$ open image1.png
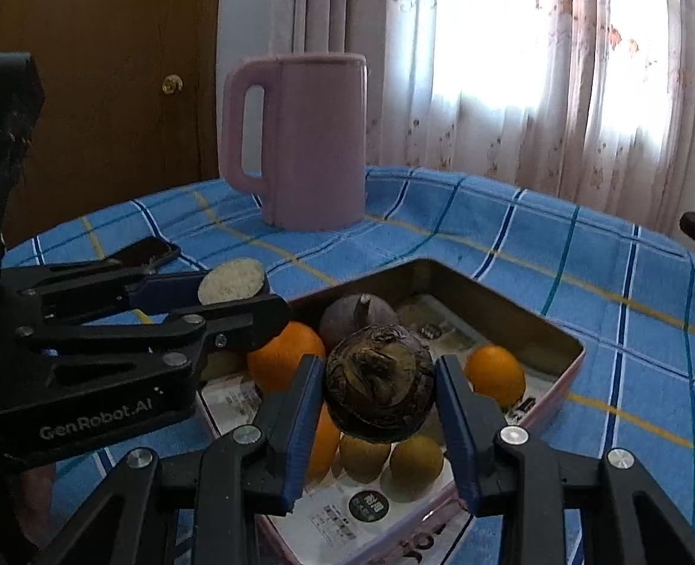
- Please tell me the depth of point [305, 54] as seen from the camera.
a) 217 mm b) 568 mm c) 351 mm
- c) 351 mm
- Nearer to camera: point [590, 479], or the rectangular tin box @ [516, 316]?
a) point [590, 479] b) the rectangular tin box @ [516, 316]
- a) point [590, 479]
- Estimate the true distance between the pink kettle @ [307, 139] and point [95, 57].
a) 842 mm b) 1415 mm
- a) 842 mm
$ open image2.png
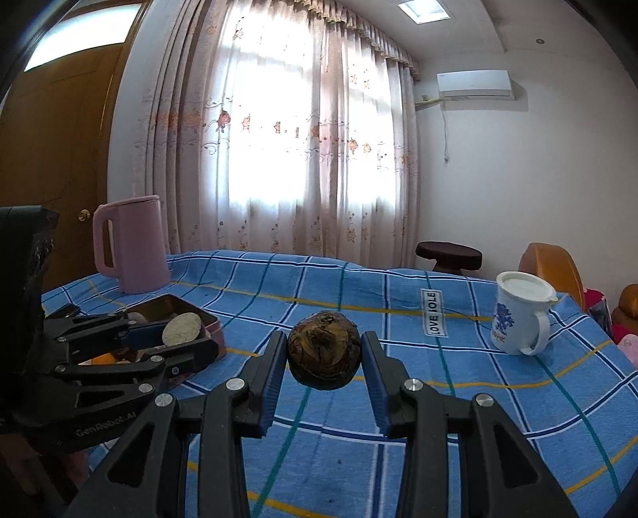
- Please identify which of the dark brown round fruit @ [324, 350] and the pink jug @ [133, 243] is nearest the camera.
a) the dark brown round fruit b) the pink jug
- a) the dark brown round fruit
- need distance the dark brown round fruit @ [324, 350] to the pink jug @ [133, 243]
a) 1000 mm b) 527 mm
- b) 527 mm
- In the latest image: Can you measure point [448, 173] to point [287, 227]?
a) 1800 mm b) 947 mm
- a) 1800 mm
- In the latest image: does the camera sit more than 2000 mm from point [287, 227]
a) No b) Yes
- a) No
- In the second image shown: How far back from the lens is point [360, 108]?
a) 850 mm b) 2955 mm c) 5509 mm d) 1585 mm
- d) 1585 mm
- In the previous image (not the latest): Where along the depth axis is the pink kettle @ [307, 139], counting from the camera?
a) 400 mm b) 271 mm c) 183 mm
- a) 400 mm
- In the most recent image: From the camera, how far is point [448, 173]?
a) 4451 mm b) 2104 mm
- b) 2104 mm
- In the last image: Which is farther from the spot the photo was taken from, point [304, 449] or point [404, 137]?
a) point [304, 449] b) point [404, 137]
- b) point [404, 137]
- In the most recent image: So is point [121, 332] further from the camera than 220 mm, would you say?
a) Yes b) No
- b) No
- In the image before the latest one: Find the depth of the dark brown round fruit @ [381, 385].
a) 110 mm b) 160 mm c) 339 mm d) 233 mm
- a) 110 mm
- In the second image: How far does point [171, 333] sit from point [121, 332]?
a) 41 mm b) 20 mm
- a) 41 mm
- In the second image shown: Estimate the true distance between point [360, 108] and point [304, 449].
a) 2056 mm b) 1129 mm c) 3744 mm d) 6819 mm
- a) 2056 mm
